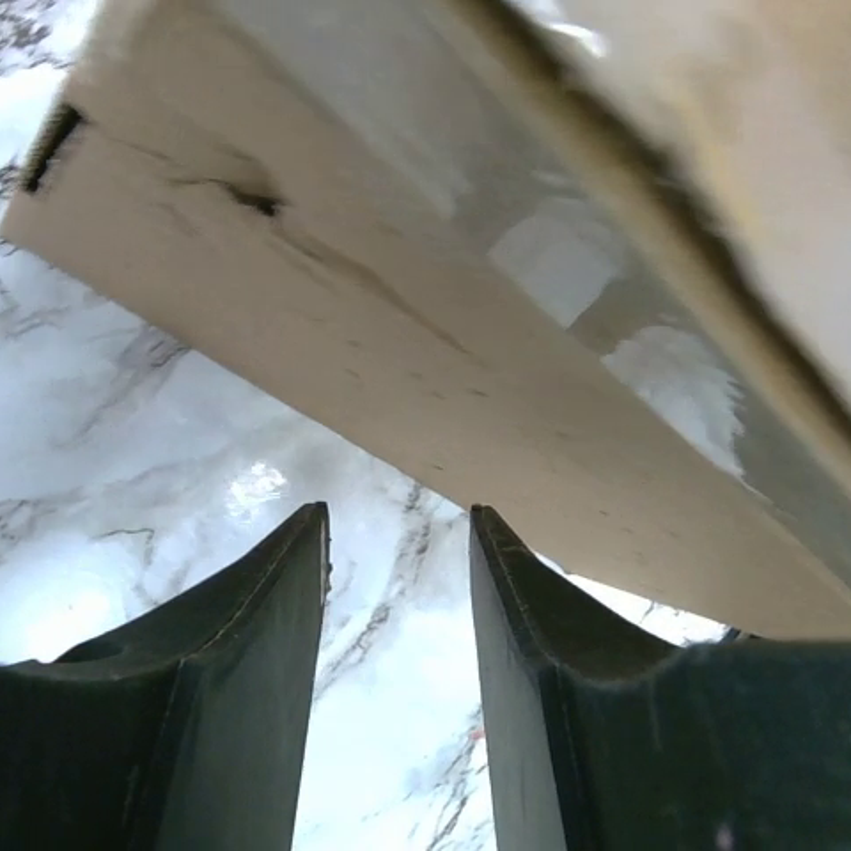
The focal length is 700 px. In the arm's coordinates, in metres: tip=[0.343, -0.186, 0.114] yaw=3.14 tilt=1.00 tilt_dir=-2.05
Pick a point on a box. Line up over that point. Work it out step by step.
Box: pixel (357, 195)
Going straight down, the gripper lands at: (235, 484)
Gap right in the picture ≈ -0.041 m (measured parallel to the ground, though from here the point appears right of the landing spot)
Gap up in the picture ≈ 0.048 m
Picture right, in the arm's axes = (cos(yaw), sin(yaw)) = (cos(3.14), sin(3.14)) = (-1.000, 0.002)
Picture up, in the arm's axes = (-sin(yaw), cos(yaw)) = (-0.002, -1.000)
Move = gap right × picture right + gap up × picture up = -0.041 × (-1.000, 0.002) + 0.048 × (-0.002, -1.000) = (0.041, -0.048) m
Target = tip + move = (0.343, -0.186) + (0.041, -0.048) = (0.384, -0.234) m
Distance to move = √(0.041² + (-0.048)²) = 0.063 m
Lined up before moving (within 0.02 m)? 0.063 ≥ 0.02, so no
